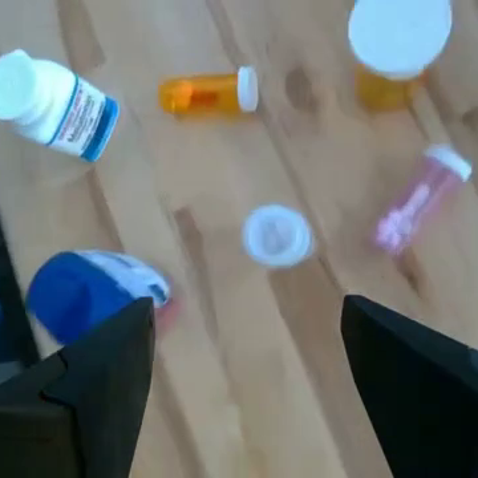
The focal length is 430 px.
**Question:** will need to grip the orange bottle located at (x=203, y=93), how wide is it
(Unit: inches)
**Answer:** 1.0

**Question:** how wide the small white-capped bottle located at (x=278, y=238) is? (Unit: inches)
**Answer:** 1.4

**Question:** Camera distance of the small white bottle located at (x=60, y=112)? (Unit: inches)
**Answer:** 10.1

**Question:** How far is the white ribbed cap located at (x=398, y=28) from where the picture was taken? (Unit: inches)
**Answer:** 7.9

